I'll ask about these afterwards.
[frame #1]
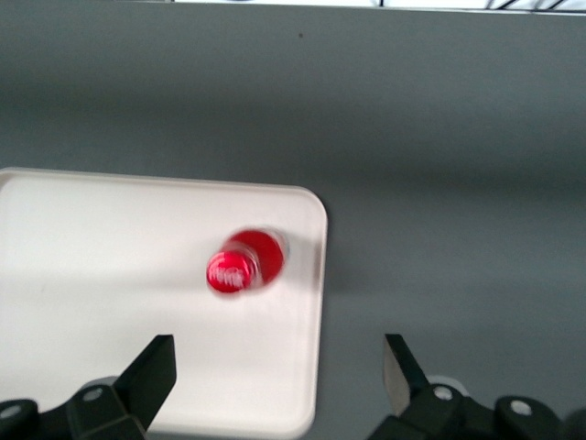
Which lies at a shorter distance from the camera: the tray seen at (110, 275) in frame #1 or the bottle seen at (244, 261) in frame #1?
The bottle.
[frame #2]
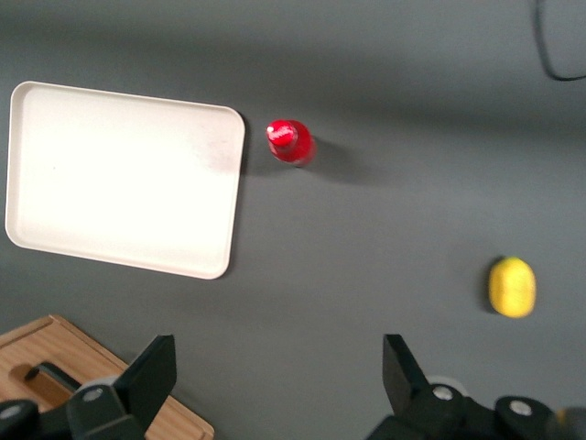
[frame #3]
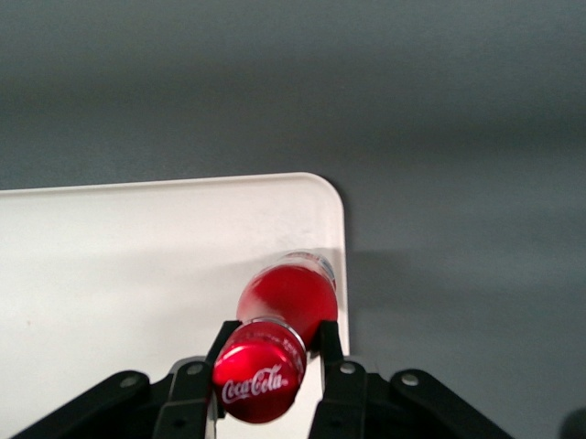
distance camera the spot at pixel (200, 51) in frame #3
Approx. 30.4 cm.
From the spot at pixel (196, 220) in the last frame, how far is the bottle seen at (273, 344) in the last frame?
Approx. 22.3 cm.
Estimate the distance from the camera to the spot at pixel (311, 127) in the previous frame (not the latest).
Approx. 52.2 cm.
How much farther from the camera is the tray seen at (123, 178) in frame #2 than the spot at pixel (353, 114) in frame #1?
15.3 cm.
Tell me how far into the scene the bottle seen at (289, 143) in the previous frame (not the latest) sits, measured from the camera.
Approx. 35.5 cm.
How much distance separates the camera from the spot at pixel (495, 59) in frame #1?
Approx. 39.6 cm.
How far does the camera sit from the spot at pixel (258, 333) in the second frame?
Approx. 56.0 cm.
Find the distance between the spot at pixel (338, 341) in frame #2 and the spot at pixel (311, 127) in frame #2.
Approx. 33.1 cm.
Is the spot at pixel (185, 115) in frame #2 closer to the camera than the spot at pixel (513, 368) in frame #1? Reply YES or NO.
NO.
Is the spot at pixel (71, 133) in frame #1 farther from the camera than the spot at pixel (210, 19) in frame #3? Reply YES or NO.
YES.
